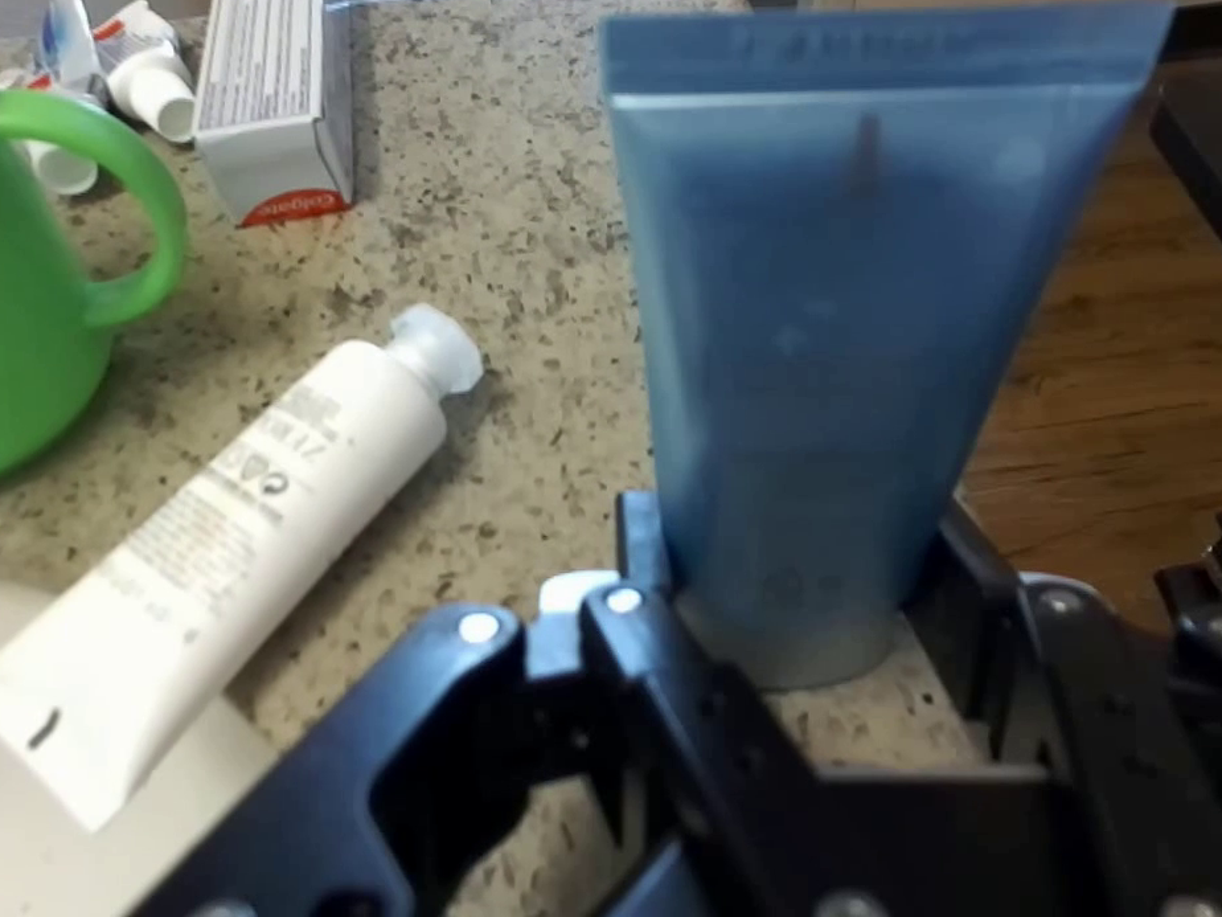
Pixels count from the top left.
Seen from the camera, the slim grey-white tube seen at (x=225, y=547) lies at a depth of 17.6 cm.
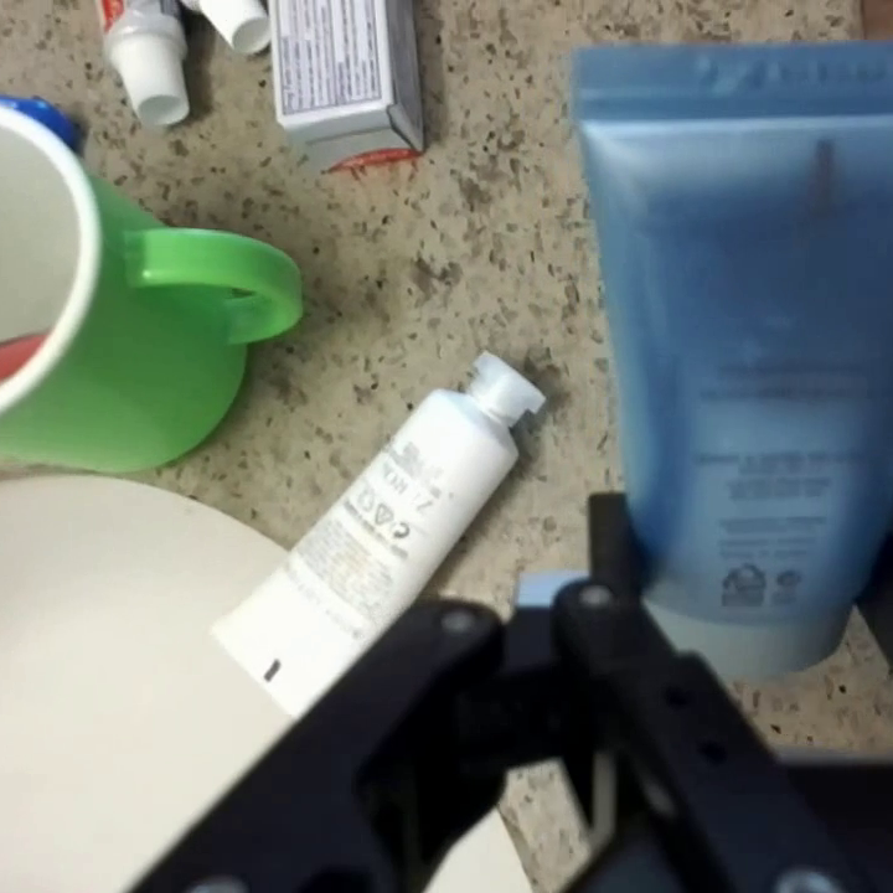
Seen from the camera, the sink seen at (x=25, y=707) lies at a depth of 27.9 cm.
